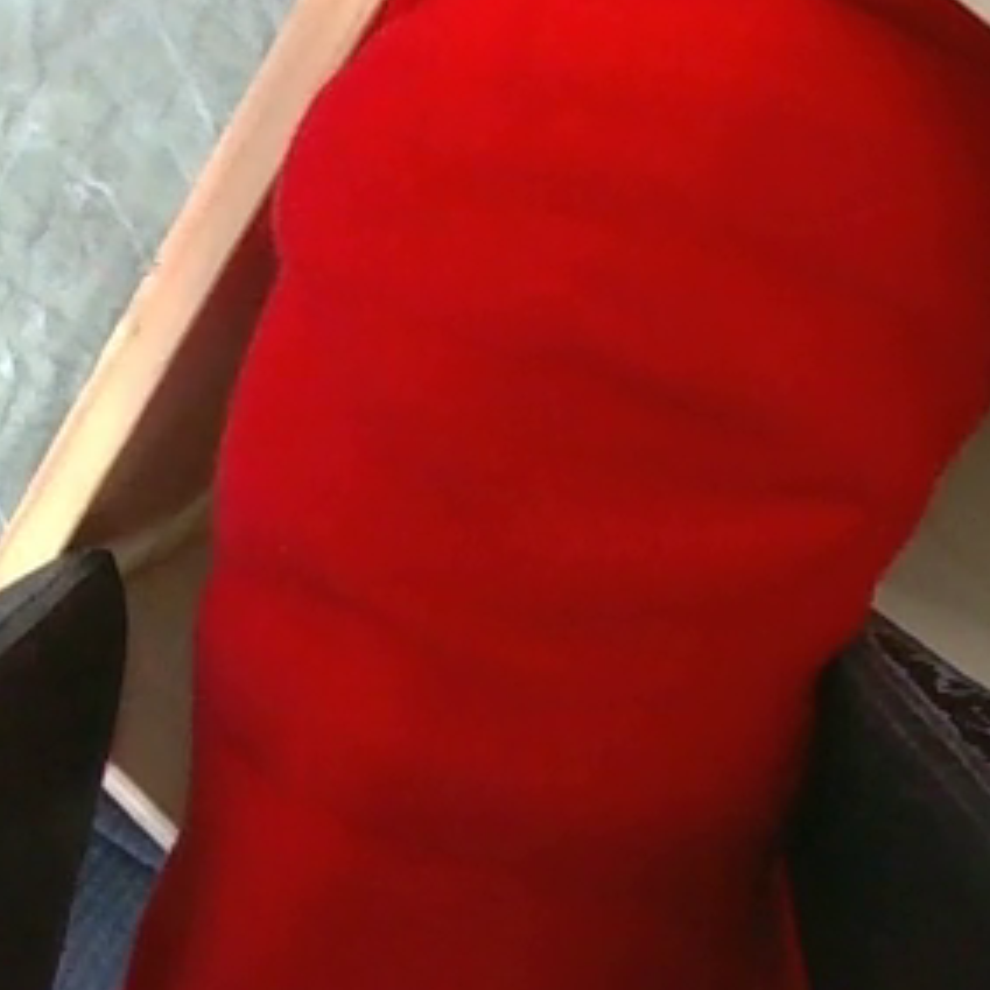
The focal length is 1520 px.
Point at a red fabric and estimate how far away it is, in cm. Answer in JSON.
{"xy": [669, 194], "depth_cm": 10.2}
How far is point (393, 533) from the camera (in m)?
0.108
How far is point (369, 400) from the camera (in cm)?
10.8
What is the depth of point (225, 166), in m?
0.124
